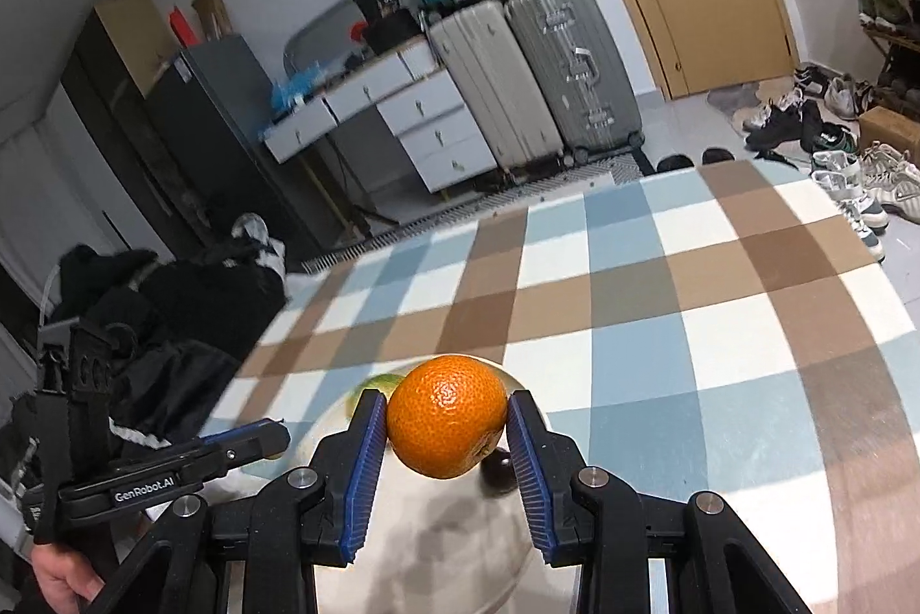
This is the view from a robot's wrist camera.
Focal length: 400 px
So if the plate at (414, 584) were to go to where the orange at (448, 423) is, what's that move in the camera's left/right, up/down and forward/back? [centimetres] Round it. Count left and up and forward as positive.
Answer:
(-2, +12, -7)
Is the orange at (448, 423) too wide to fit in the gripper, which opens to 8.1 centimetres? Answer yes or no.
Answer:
No.
